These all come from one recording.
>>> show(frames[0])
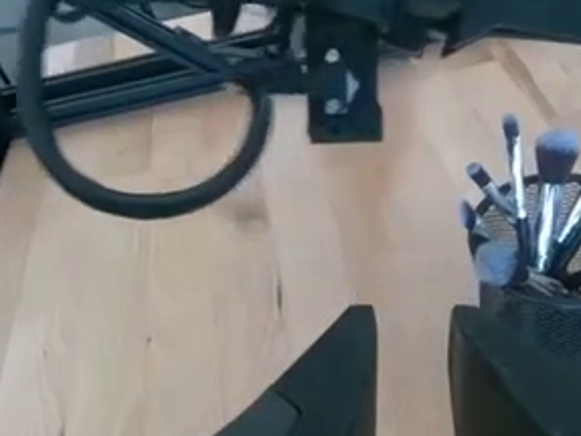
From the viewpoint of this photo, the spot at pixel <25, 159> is 63.9 cm away.
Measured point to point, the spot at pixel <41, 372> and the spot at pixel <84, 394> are 4.1 cm apart.
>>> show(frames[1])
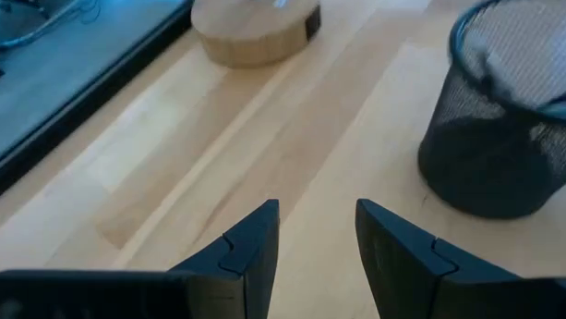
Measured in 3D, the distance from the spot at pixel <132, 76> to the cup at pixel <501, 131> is 34.9 cm.
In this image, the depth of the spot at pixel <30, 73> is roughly 224.2 cm.
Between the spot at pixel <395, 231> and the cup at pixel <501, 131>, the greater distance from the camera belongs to the cup at pixel <501, 131>.
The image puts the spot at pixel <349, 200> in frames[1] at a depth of 21.7 cm.
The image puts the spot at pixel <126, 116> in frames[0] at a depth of 65.9 cm.
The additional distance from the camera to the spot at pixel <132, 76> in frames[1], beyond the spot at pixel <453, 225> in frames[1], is 14.4 cm.
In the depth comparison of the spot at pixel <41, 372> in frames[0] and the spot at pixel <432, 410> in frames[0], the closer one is the spot at pixel <432, 410> in frames[0].
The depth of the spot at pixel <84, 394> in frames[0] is 41.4 cm.
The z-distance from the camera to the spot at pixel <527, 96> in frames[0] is 56.2 cm.
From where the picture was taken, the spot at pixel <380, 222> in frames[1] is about 8.1 cm away.
